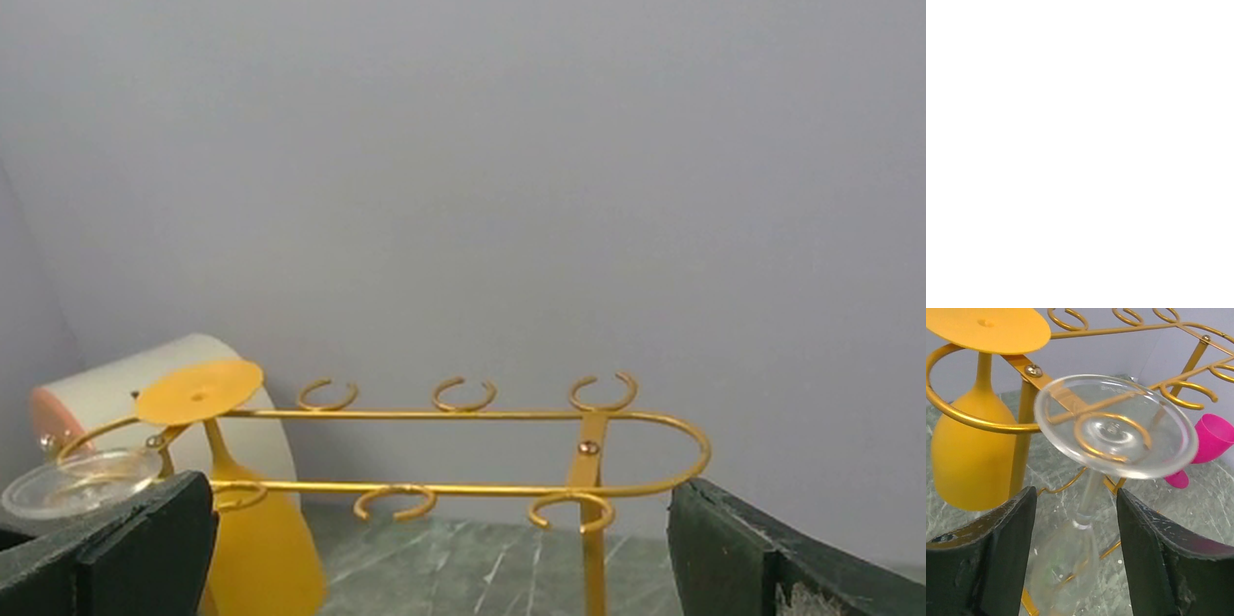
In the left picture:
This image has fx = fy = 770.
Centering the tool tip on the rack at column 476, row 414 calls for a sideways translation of six millimetres to the right.
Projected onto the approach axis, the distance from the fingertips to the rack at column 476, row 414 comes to one hundred fifty-eight millimetres.
